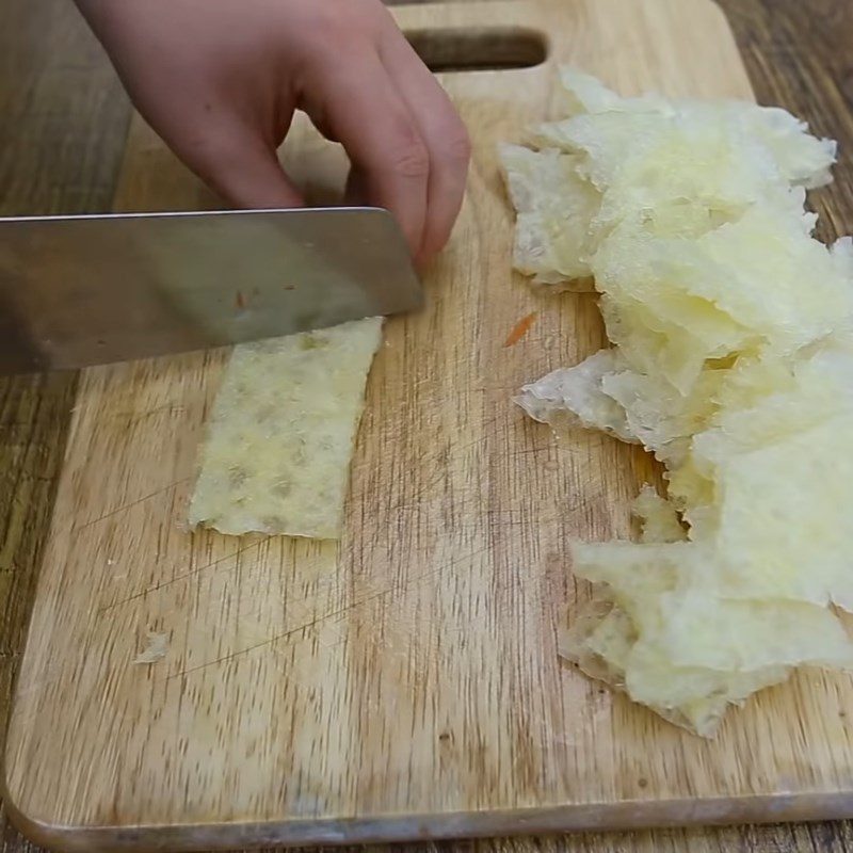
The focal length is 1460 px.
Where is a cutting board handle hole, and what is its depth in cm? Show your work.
Pixel: (479, 48)
Opposite edges: (412, 46), (547, 49)
Apparent size = sqrt((547 - 412)^2 + (49 - 46)^2) = 135 px
Actual size: about 6.0 cm
Distance = focal length * actual size / apparent size = 1460 * 6.0 / 135 = 64.9 cm
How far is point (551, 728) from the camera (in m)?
0.441
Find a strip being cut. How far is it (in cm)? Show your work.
Pixel: (285, 434)
Opposite edges: (236, 534), (344, 323)
Apparent size = sqrt((344 - 236)^2 + (534 - 323)^2) = 237 px
Actual size: about 8.1 cm
Distance = focal length * actual size / apparent size = 1460 * 8.1 / 237 = 49.9 cm
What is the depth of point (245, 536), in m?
0.481
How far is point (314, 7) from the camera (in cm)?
50.0
